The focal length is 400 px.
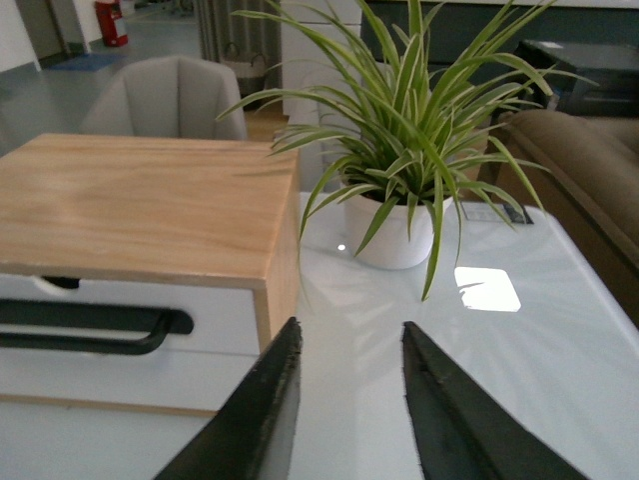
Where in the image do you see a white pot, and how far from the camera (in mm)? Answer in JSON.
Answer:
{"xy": [394, 241], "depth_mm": 588}

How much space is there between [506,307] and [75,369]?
55.5 centimetres

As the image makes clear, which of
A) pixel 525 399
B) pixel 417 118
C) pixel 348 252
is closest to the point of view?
pixel 525 399

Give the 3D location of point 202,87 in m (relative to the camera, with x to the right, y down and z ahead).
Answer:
(-0.329, -0.439, 1.106)

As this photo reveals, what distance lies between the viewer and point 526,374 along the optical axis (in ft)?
1.616

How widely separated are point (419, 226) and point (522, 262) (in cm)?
24.3

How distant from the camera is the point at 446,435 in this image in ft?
0.237

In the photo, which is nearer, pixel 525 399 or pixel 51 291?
pixel 51 291

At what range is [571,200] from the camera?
117.2 cm

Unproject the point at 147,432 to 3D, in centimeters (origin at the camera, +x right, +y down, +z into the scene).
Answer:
(-17.9, 19.5, 40.9)

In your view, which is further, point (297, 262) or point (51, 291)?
point (297, 262)

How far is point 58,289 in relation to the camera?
1.071 feet

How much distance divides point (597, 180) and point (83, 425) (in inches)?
50.41

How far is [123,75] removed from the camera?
1.065 m

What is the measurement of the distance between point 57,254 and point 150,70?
0.946 m

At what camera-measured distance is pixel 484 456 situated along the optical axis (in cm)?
6.0

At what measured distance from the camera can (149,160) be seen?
46.3cm

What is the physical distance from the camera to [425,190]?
59.5cm
